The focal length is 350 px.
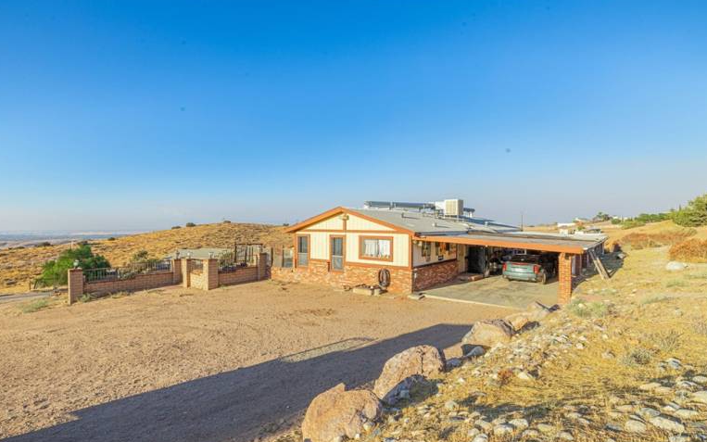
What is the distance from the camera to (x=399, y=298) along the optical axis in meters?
14.5

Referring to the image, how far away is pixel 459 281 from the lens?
17.8m

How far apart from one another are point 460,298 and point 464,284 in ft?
10.9

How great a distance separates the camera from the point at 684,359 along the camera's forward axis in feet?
15.2

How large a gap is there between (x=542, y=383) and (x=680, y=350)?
229 cm

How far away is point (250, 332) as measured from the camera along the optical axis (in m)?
10.1

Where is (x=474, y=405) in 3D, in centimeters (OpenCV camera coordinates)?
(136, 207, 396)

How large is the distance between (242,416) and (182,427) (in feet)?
2.75

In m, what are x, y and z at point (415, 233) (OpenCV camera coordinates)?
(2.59, 0.57, 14.84)

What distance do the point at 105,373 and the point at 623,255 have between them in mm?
26133

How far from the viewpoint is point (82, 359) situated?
316 inches

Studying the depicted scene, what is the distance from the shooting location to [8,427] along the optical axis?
5163mm

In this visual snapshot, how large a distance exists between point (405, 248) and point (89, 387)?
1154 cm

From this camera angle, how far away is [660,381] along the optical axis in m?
3.97

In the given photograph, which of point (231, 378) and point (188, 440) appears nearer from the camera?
point (188, 440)

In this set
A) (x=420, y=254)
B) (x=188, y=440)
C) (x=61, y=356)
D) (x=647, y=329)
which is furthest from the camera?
(x=420, y=254)

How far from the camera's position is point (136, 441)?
4764 millimetres

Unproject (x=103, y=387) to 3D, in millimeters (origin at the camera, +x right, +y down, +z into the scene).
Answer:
(-4670, 3121, 6508)

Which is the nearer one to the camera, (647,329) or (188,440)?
(188,440)

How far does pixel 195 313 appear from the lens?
12.2 metres

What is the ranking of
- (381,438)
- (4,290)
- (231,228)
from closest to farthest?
(381,438), (4,290), (231,228)

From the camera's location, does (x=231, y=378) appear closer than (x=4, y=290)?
Yes

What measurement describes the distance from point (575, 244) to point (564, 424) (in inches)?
510
